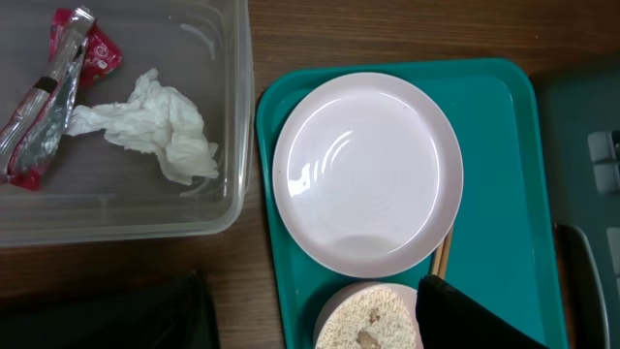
For a straight-on approach to the red-and-white wrapper, what lateral and vertical repositioning does the gripper need first?
Left by 17.1 cm, up by 3.2 cm
Is my end effector aligned on the plate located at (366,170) inside 4.7 cm?
No
Determine whether the white tissue is within 40 cm of the end-effector fingertips.
Yes
What distance along the pointing axis separates the jaws from the plate?
20.3 cm
The red-and-white wrapper: how far in front of the fingers, along the direction the hand points?
14.5 cm
